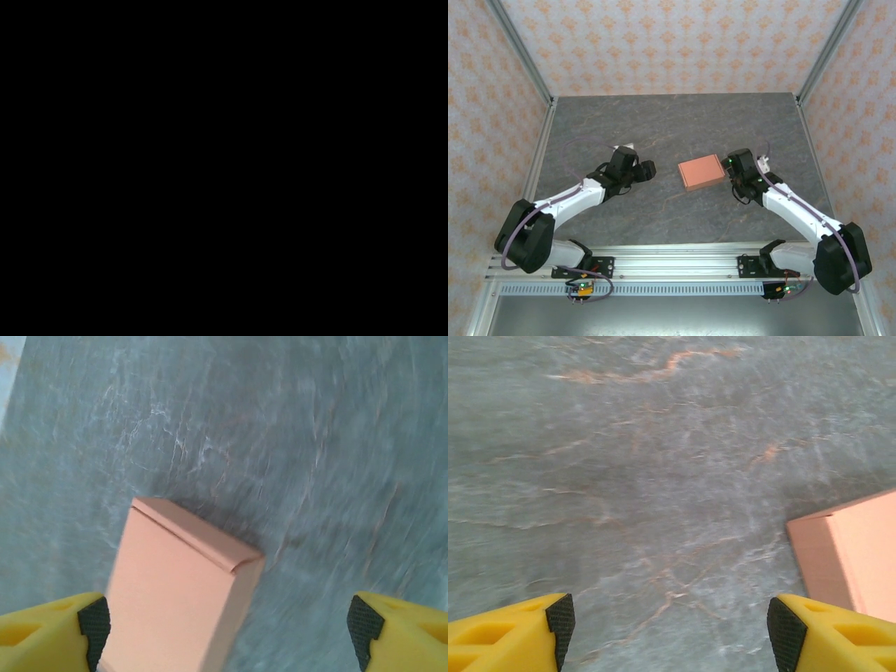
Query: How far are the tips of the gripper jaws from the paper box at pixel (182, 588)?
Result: 3.9 inches
